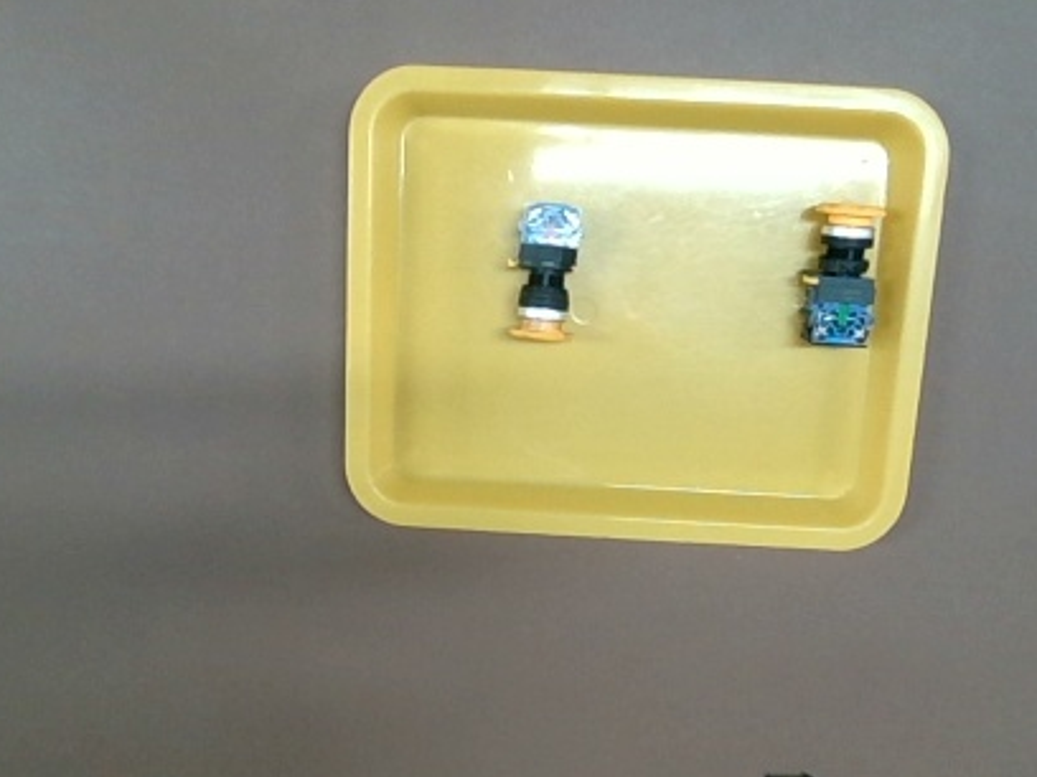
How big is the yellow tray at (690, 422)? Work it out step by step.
Real span ≈ 33.0 cm
Edges: (350, 292), (926, 323)
Apparent span = √((926 - 350)² + (323 - 292)²) = 577 px
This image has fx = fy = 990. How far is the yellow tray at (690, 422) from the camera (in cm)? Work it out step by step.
Distance from the camera = focal length · real span / apparent span = 990 · 33.0 / 577 = 56.6 cm
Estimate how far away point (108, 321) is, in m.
0.600
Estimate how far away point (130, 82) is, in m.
0.573
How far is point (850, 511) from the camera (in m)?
0.594
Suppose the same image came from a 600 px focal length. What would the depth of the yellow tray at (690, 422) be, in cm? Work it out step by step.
Distance from the camera = focal length · real span / apparent span = 600 · 33.0 / 577 = 34.3 cm
